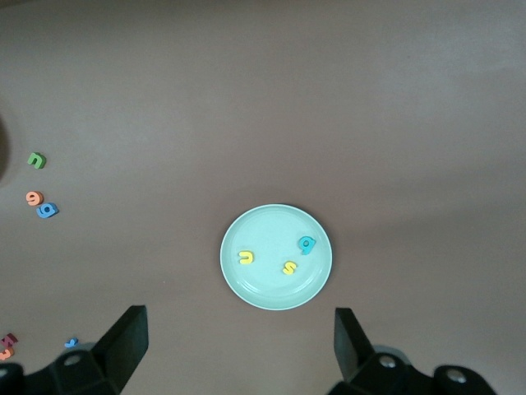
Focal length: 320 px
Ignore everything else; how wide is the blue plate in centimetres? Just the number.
19.7

